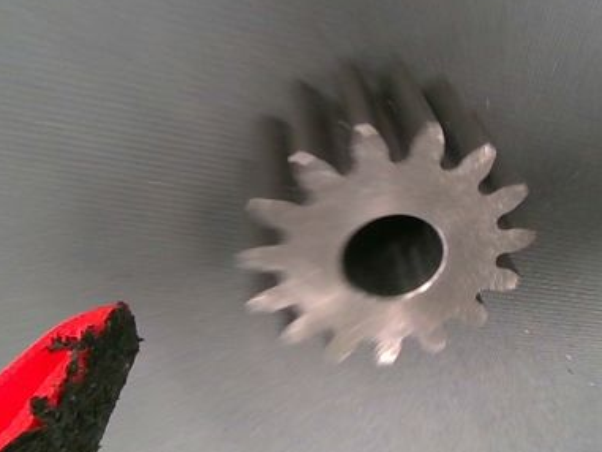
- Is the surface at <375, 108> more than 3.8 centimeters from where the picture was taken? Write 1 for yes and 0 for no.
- 1
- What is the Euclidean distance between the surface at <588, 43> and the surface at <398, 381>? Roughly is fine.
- around 8 centimeters
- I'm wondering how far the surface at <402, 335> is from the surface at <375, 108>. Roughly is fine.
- around 3 centimeters
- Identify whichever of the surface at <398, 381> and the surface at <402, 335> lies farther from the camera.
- the surface at <398, 381>
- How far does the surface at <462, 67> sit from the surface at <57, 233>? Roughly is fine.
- around 7 centimeters
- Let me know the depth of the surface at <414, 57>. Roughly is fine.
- around 9 centimeters
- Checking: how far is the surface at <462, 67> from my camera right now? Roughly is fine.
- around 9 centimeters
